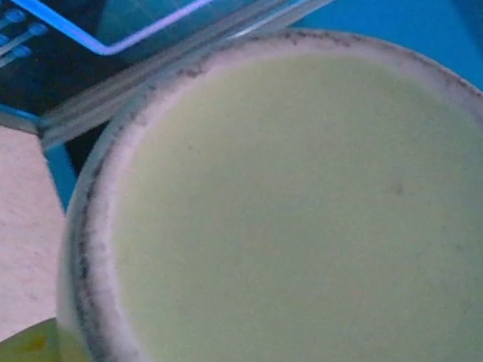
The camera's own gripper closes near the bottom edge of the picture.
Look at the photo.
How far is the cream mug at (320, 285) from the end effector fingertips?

~1.4 in

